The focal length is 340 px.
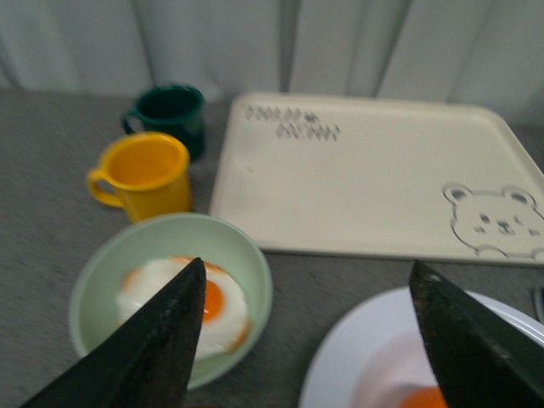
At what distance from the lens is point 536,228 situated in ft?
1.228

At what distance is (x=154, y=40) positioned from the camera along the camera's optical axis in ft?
1.516

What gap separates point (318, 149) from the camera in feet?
1.460

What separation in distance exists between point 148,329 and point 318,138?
415 millimetres

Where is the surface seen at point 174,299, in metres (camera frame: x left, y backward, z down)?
(0.023, -0.079, 0.022)

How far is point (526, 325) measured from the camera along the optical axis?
0.842ft

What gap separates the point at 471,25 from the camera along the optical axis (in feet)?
1.322

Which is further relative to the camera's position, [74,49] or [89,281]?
[74,49]

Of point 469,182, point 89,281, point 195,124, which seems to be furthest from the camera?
point 469,182

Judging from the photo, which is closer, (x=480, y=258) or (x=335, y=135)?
(x=480, y=258)

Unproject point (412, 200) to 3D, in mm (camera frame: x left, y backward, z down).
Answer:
(-161, -392, -4)

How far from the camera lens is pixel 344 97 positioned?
1.628 feet

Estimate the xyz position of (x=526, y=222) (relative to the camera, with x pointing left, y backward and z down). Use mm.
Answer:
(-284, -380, 21)

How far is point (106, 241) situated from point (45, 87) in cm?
33.9

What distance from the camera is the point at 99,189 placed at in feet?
1.098

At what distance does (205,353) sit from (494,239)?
0.314 metres

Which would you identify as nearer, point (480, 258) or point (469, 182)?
point (480, 258)

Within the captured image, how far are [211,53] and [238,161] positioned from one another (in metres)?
0.162

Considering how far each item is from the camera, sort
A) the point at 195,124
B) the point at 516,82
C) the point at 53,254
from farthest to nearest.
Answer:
the point at 516,82 > the point at 195,124 > the point at 53,254

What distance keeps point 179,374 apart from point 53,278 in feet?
0.905

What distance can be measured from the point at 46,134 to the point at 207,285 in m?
0.336

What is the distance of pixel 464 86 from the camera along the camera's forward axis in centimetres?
47.3

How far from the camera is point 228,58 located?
463 millimetres
